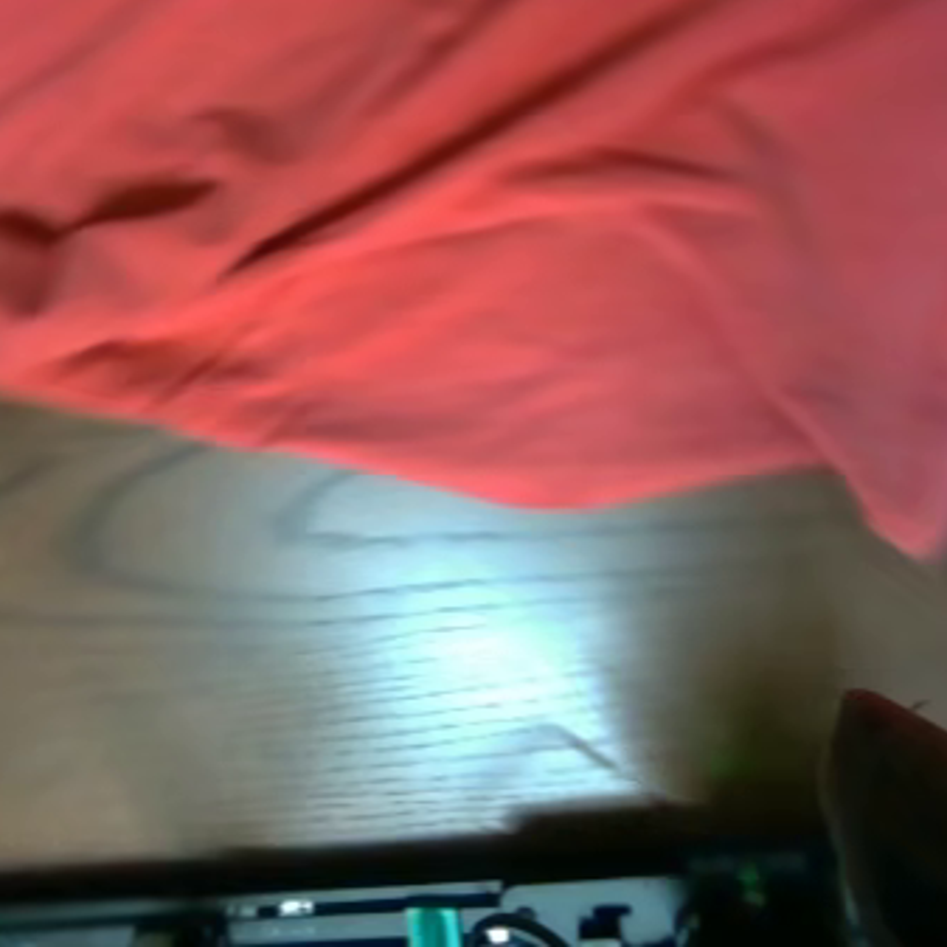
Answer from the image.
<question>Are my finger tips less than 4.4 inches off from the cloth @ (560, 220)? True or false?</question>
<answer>false</answer>
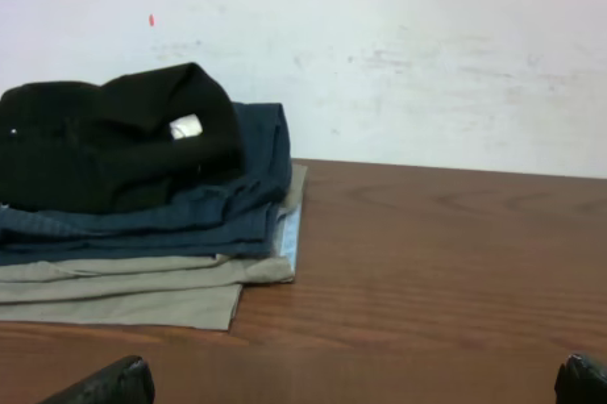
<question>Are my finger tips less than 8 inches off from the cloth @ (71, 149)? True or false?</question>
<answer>false</answer>
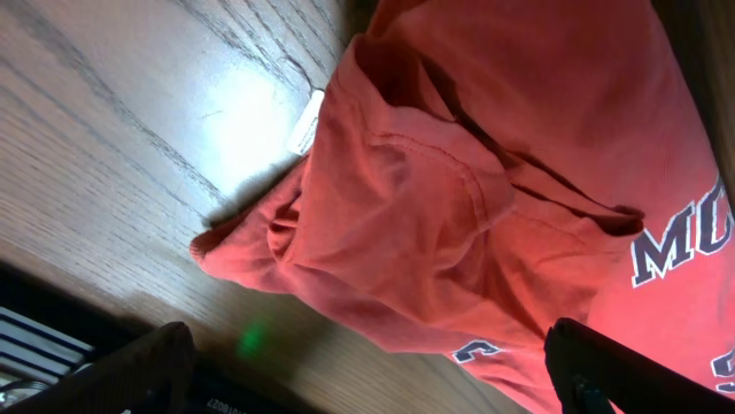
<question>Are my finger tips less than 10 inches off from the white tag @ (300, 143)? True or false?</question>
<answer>true</answer>
